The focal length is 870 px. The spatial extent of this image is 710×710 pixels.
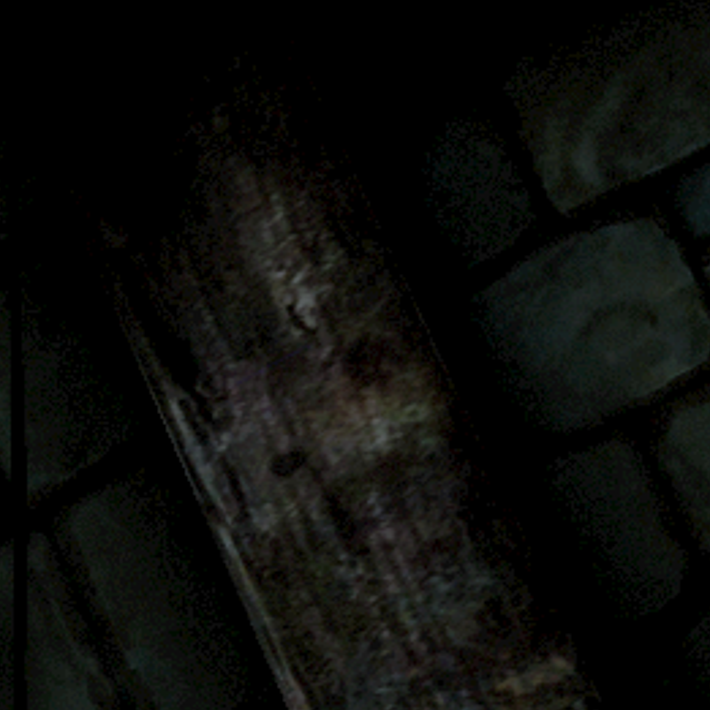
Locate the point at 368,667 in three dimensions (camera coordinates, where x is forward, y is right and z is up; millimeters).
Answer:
(987, 18, -356)

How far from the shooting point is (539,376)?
148 cm

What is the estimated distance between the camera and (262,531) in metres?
1.05

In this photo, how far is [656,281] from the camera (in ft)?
4.65

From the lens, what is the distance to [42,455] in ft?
3.93

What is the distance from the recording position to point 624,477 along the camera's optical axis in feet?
4.64

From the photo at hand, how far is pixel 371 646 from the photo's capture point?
99 cm

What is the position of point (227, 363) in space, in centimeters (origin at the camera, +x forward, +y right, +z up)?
(108, -14, -1)

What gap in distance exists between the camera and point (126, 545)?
3.74ft

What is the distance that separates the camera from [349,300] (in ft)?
3.36

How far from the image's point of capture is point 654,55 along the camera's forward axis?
57.1 inches

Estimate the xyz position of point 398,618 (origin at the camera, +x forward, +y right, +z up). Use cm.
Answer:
(98, 5, -30)

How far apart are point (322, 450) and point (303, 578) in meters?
0.15
